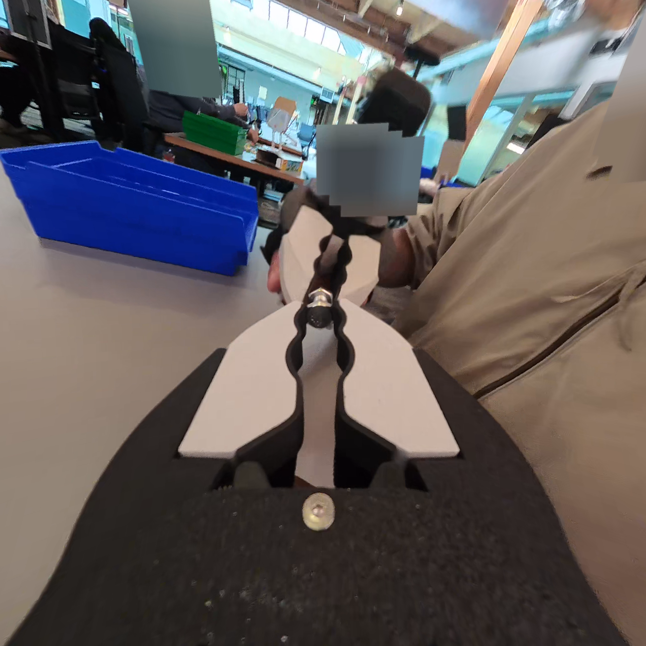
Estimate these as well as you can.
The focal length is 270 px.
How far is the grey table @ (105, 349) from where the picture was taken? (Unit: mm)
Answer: 265
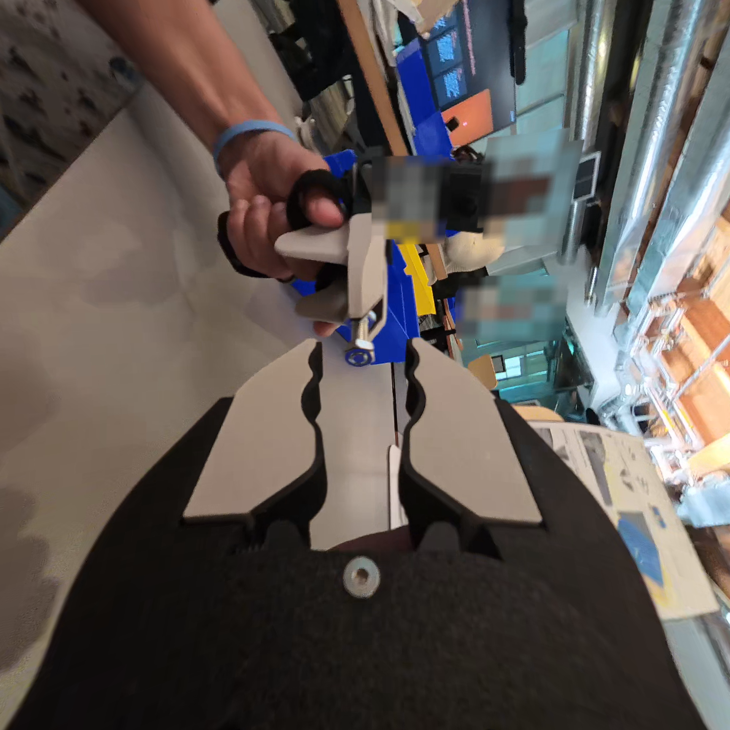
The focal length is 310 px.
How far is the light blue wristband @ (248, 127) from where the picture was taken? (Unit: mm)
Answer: 222
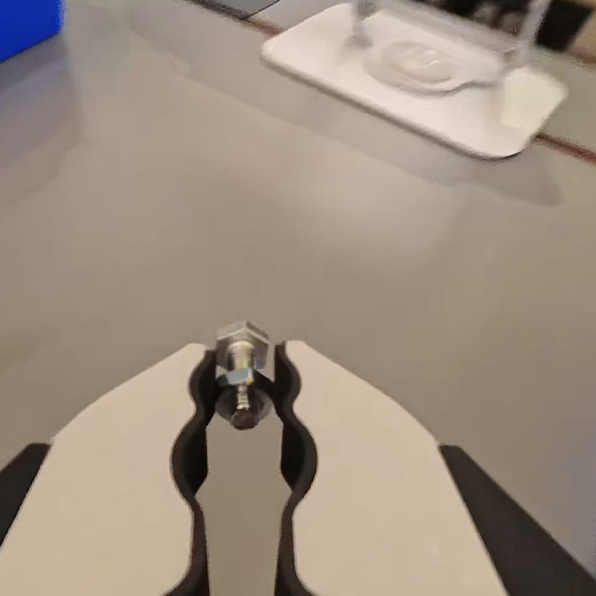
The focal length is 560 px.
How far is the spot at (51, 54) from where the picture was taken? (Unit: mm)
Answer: 451
